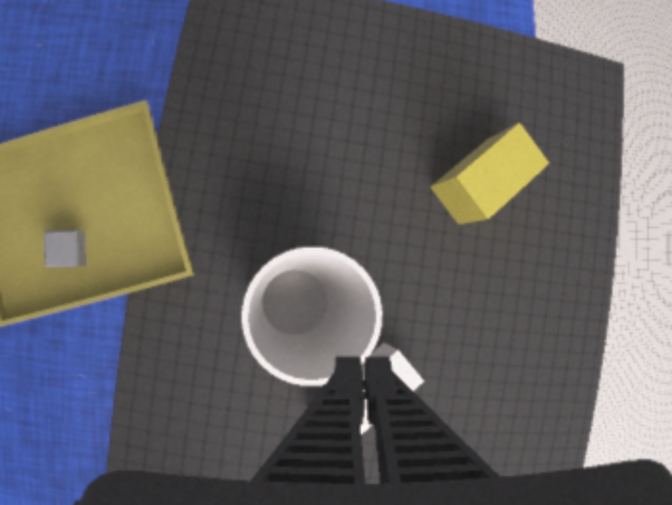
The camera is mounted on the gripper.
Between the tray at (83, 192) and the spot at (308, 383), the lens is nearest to the spot at (308, 383).
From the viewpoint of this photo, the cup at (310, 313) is 40.8 cm away.
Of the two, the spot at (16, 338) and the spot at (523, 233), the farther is the spot at (523, 233).
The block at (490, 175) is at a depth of 37.7 cm.
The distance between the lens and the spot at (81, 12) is 38.7 cm.
